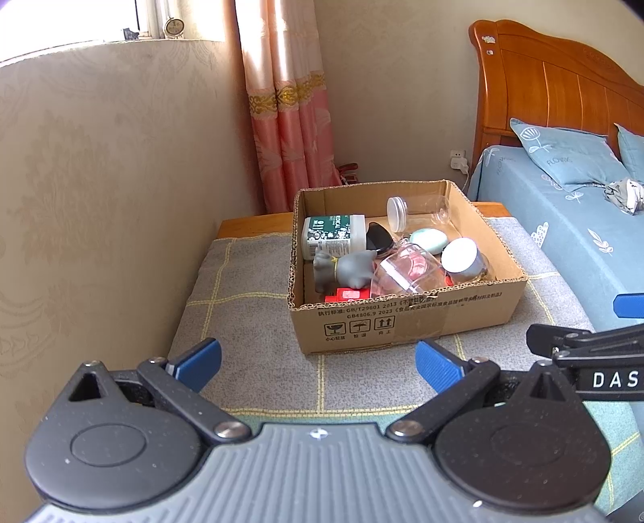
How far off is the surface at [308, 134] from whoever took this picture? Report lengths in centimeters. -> Approximately 77.3 centimeters.
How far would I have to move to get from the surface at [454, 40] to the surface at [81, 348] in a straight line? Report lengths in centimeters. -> Approximately 157.4 centimeters.
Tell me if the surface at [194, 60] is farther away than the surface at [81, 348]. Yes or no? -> Yes.
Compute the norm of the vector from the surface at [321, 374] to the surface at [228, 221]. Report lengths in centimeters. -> Approximately 36.2 centimeters.
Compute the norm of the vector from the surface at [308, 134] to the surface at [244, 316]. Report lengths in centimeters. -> Approximately 60.3 centimeters.
